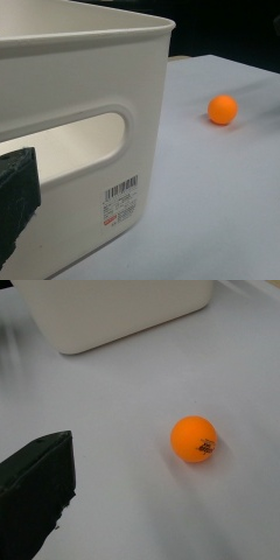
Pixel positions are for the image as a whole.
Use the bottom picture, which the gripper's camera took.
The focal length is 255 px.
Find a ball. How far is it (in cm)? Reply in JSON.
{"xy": [194, 439], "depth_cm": 20.6}
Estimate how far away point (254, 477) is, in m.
0.218
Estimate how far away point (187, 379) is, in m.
0.296
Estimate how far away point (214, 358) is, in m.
0.313
